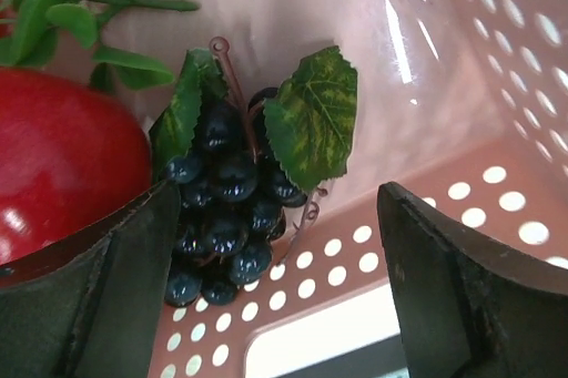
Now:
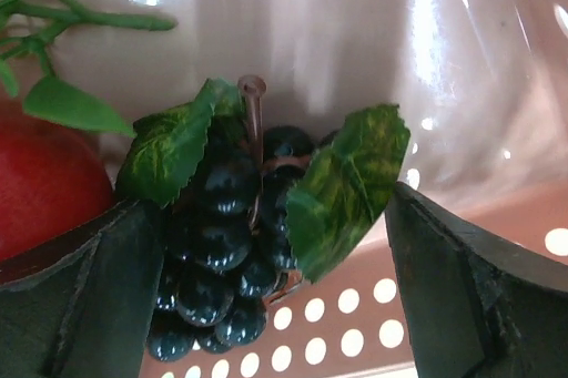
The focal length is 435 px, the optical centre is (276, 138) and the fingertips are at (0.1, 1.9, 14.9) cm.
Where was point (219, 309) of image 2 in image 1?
[236, 240]
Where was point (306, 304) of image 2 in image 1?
[297, 257]
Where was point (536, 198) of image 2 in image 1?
[479, 151]
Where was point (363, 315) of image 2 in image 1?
[345, 254]
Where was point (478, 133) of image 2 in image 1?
[426, 94]
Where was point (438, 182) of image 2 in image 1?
[401, 138]
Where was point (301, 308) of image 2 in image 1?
[293, 261]
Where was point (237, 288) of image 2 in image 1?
[250, 224]
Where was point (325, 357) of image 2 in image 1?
[315, 290]
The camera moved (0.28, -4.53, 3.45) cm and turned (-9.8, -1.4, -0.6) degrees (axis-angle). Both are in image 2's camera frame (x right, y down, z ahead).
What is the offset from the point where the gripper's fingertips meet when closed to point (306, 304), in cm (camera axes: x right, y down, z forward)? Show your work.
Same point in image 1: (297, 257)
Lens distortion: small
Corrected for the turn = (297, 257) rotated by (9.8, 1.4, 0.6) degrees = (306, 180)
Parallax in y = 180 - 304 = -124 px
Pixels from centre = 180 - 138 = 42 px
Depth = (focal length × move down - pixels from centre × move ahead) / parallax = (435 × (-4.53) - 42 × 3.45) / (-124) = (-1970.55 - 144.9) / (-124) = -2115.45 / (-124) = 17.1 cm
Right of the camera = (x - centre x) × depth / focal length = (306 - 276) × 17.1 / 435 = 1.2 cm
Down from the camera = (y - centre y) × depth / focal length = (304 - 138) × 17.1 / 435 = 6.5 cm
Offset = (right, down, depth) - fingertips = (1.2, 6.5, 17.1) - (0.1, 1.9, 14.9) = (1.1, 4.6, 2.2) cm
Would the fingertips close on that exact spot? no
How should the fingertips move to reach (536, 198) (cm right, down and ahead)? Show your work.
Same point in image 1: (479, 151)
Lens distortion: small
Corrected for the turn = (479, 151) rotated by (9.8, 1.4, 0.6) degrees = (494, 78)
Parallax in y = 78 - 198 = -120 px
Pixels from centre = 78 - 138 = -60 px
Depth = (focal length × move down - pixels from centre × move ahead) / parallax = (435 × (-4.53) - (-60) × 3.45) / (-120) = (-1970.55 - (-207)) / (-120) = -1763.55 / (-120) = 14.7 cm
Right of the camera = (x - centre x) × depth / focal length = (536 - 276) × 14.7 / 435 = 8.8 cm
Down from the camera = (y - centre y) × depth / focal length = (198 - 138) × 14.7 / 435 = 2.0 cm
Offset = (right, down, depth) - fingertips = (8.8, 2.0, 14.7) - (0.1, 1.9, 14.9) = (8.7, 0.1, -0.2) cm
Would the fingertips close on that exact spot? no
